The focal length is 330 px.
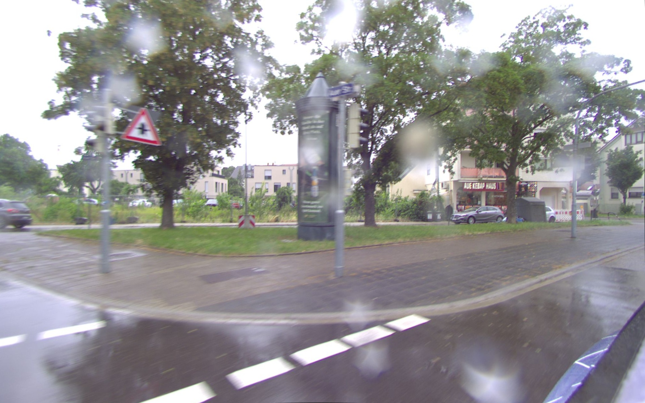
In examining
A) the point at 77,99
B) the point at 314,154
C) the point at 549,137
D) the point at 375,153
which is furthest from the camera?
the point at 549,137

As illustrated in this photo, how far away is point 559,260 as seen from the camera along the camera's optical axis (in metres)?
7.97

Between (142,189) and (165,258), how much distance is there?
735 centimetres

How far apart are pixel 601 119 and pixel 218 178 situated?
7096 cm

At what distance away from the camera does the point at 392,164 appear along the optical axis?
56.0ft

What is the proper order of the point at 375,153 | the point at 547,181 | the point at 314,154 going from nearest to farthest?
the point at 314,154 → the point at 375,153 → the point at 547,181

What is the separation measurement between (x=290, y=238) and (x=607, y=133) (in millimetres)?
20632

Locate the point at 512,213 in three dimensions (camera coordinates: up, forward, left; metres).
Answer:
(-0.83, 18.69, -10.89)

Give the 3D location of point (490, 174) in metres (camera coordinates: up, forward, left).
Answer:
(2.17, 33.08, -17.12)

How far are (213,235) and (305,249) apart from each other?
15.3ft

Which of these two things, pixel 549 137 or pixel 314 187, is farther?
pixel 549 137

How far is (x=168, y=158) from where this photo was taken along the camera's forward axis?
1401cm

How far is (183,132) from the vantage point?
11988 millimetres

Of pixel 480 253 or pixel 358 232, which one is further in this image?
pixel 358 232

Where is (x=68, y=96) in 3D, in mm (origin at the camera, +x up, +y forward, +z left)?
(1837, 6300, 4729)

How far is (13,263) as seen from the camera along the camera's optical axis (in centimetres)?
743

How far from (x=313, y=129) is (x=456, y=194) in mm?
29299

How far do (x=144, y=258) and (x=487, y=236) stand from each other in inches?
455

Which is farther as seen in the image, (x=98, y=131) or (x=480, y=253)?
(x=480, y=253)

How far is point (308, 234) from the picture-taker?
410 inches

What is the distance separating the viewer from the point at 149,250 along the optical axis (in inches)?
349

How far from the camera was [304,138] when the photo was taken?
10628 millimetres

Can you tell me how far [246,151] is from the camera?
16.9m
